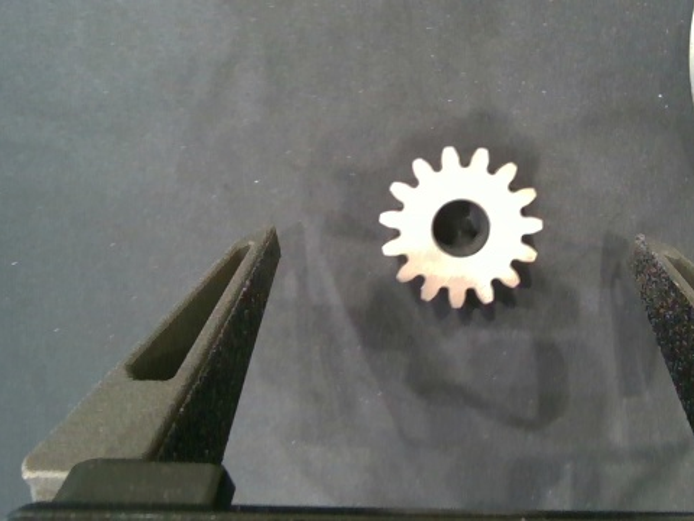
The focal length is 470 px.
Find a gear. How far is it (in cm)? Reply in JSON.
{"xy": [459, 269], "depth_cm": 12.8}
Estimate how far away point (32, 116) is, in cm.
14.2
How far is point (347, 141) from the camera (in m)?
0.142
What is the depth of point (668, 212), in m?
0.144
